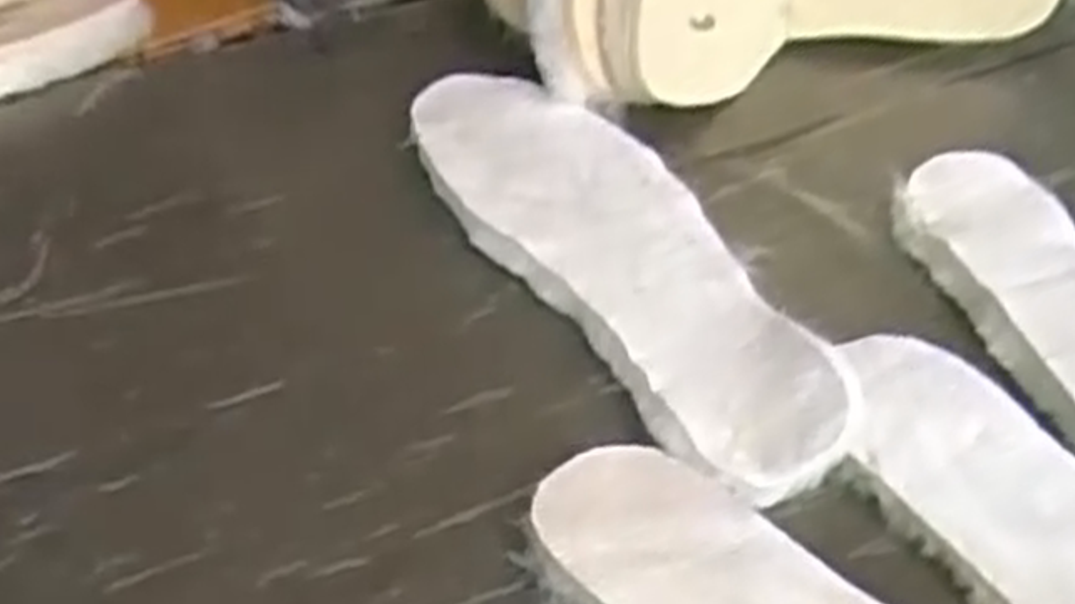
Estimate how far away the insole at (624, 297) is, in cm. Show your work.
Opposite edges: (440, 79), (818, 483)
Actual span ≈ 22.6 cm
Span in pixels = √((818 - 440)² + (483 - 79)²) = 553 px
Focal length ≈ 1330 px
Depth = focal length · actual span / span in pixels = 1330 · 22.6 / 553 = 54.4 cm
